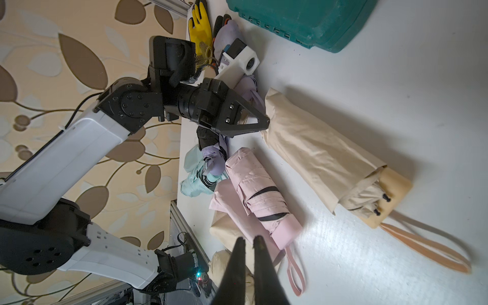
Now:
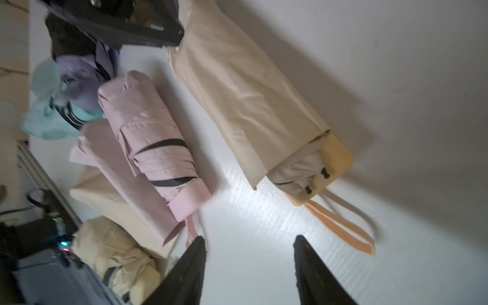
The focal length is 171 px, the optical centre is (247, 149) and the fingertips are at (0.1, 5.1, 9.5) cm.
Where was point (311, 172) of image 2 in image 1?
[375, 198]
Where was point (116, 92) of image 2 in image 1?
[234, 162]
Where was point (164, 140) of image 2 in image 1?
[265, 188]
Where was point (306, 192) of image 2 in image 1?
[375, 214]
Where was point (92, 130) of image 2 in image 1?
[221, 187]
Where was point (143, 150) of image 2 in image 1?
[253, 196]
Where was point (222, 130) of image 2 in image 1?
[303, 176]
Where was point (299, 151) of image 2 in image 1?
[360, 184]
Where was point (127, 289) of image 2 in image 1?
out of view
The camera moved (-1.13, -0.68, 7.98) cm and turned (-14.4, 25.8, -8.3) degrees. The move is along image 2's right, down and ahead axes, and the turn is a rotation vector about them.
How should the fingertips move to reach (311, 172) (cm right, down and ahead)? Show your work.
Match in image 1: (375, 198)
Lens distortion: small
With the camera's turn undone = (375, 198) rotated by (14.4, -25.8, 8.3) degrees = (274, 158)
Parallax in x = 274 − 311 = -37 px
Pixels from centre = 274 − 247 = 27 px
Depth = (focal length × move right − pixels from centre × move ahead) ÷ parallax = (171 × (-1.13) − 27 × 7.98) ÷ (-37) = (-193.23 − 215.46) ÷ (-37) = -408.69 ÷ (-37) = 11.0 cm
Right of the camera = (x − centre x) × depth ÷ focal length = (311 − 247) × 11.0 ÷ 171 = 4.1 cm
Down from the camera = (y − centre y) × depth ÷ focal length = (172 − 149) × 11.0 ÷ 171 = 1.5 cm
From the fingertips = (right, down, depth) − fingertips = (4.1, 1.5, 11.0) − (0.1, 5.1, 9.5) = (4.0, -3.6, 1.5) cm
Is that point where the fingertips would close? no
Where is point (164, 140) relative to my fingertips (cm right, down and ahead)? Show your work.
Match in image 1: (265, 188)
Lens distortion: small
With the camera's turn undone = (265, 188) rotated by (14.4, -25.8, 8.3) degrees = (183, 141)
Parallax in x = 183 − 164 = 19 px
Pixels from centre = 183 − 247 = -64 px
Depth = (focal length × move right − pixels from centre × move ahead) ÷ parallax = (171 × (-1.13) − (-64) × 7.98) ÷ 19 = (-193.23 − (-510.72)) ÷ 19 = 317.49 ÷ 19 = 16.7 cm
Right of the camera = (x − centre x) × depth ÷ focal length = (164 − 247) × 16.7 ÷ 171 = -8.1 cm
Down from the camera = (y − centre y) × depth ÷ focal length = (140 − 149) × 16.7 ÷ 171 = -0.9 cm
From the fingertips = (right, down, depth) − fingertips = (-8.1, -0.9, 16.7) − (0.1, 5.1, 9.5) = (-8.2, -6.0, 7.2) cm
Is that point where the fingertips would close? no
